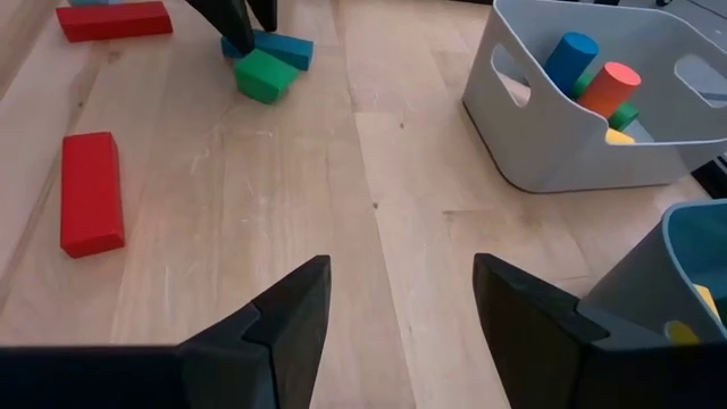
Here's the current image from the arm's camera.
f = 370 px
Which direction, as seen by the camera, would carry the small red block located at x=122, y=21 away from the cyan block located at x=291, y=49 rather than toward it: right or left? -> left
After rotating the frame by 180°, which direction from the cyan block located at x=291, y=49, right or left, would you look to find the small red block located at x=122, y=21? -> right
